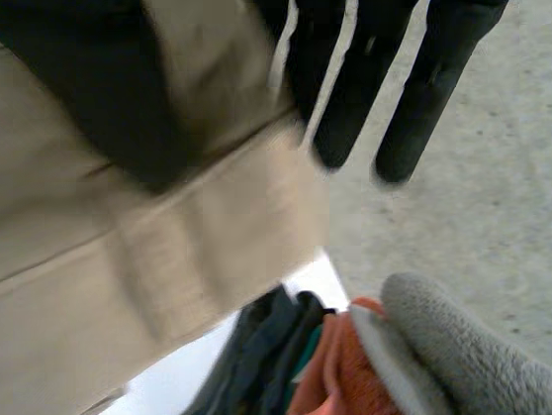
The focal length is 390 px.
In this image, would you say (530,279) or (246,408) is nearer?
(246,408)

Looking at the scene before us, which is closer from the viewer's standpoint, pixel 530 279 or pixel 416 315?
pixel 416 315

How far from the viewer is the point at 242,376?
239mm

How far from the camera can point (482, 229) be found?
0.550m

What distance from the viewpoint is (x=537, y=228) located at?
0.531 meters

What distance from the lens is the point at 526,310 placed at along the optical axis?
0.561m

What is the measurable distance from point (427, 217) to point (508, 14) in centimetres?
27.6

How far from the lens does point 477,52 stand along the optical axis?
497 millimetres

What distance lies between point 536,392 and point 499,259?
0.455m

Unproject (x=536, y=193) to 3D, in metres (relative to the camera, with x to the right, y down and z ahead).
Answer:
(0.343, -0.019, 0.520)

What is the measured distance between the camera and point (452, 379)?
0.185 metres

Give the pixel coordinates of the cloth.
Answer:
(98, 288)

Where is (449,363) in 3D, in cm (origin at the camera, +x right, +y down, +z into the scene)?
(8.4, 7.5, 19.2)

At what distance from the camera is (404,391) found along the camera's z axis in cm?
17.9

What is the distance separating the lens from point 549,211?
521mm

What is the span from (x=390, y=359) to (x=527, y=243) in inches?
17.15

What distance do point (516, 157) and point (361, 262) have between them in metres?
0.256
